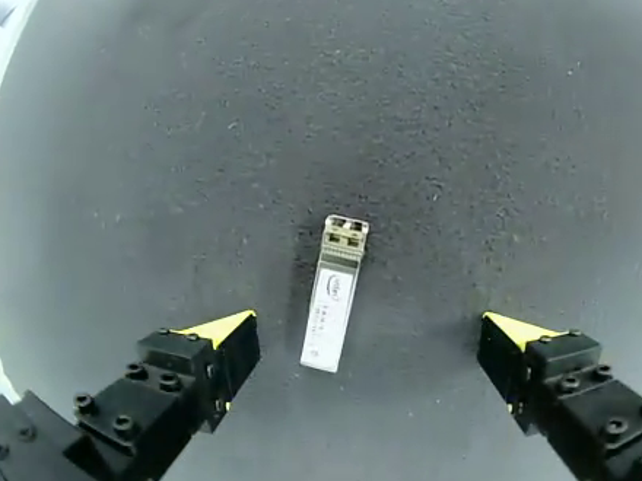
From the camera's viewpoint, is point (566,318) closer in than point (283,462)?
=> Yes
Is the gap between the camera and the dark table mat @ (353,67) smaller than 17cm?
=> Yes
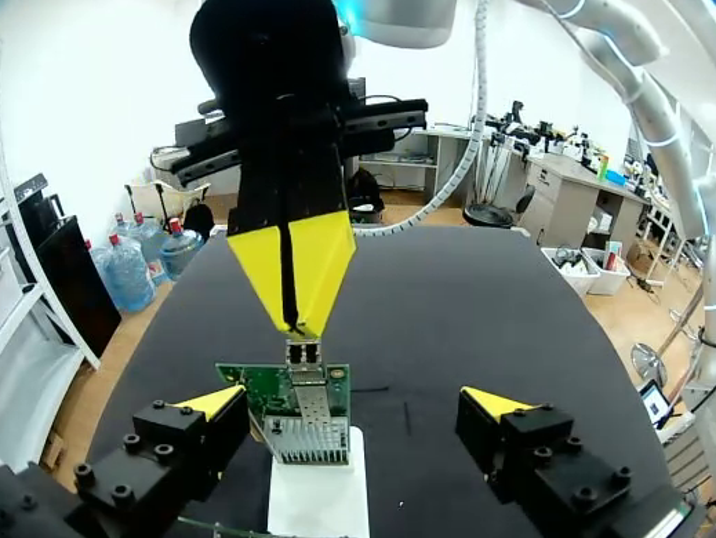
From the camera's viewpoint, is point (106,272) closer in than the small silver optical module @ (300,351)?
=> No
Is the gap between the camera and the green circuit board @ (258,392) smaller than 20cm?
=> Yes
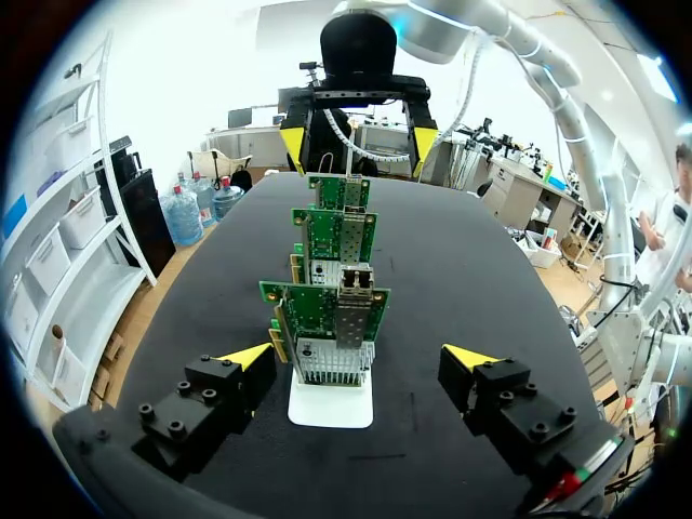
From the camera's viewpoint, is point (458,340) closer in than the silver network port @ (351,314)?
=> No
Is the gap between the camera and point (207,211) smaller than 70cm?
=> No
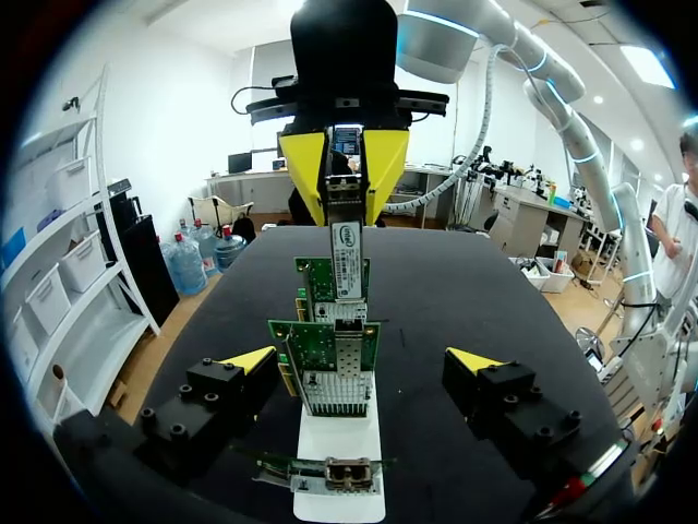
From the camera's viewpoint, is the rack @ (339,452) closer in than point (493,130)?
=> Yes
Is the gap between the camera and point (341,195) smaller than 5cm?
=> No
